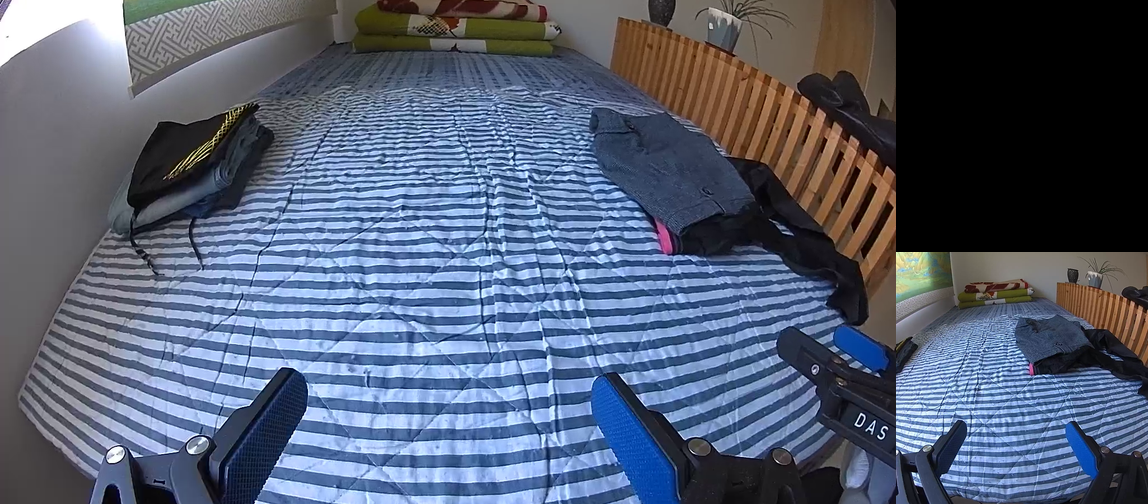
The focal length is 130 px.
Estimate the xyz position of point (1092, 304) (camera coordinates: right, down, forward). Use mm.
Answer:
(476, -501, 691)

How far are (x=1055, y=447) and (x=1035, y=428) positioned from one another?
2.25 inches

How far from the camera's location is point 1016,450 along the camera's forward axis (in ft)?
0.720

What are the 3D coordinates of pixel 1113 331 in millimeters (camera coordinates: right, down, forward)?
(501, -263, 558)

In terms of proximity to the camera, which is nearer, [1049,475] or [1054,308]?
[1049,475]

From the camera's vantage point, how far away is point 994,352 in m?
0.471

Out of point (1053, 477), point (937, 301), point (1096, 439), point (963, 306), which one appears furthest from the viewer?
point (963, 306)

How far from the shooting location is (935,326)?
88.6 centimetres

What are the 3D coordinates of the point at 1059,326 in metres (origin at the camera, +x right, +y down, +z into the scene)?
(0.160, -0.221, 0.519)

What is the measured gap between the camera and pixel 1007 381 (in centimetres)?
35.6

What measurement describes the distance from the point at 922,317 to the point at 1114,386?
57.51 inches

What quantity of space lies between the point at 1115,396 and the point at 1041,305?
115.8 centimetres

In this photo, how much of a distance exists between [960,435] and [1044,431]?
195 mm

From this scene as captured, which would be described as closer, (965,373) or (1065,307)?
(965,373)

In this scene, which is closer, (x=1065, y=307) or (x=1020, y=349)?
(x=1020, y=349)

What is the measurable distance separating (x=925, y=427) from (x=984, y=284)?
1.612m

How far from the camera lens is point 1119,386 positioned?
332 mm

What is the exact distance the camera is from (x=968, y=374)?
1.255 ft

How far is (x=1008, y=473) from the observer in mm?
186

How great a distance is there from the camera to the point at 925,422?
0.254 metres

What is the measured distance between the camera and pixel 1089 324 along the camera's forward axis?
72.4 centimetres

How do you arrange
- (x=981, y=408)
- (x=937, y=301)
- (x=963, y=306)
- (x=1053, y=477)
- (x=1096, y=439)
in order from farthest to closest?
(x=963, y=306) → (x=937, y=301) → (x=981, y=408) → (x=1096, y=439) → (x=1053, y=477)

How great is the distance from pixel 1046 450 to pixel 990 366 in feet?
0.972
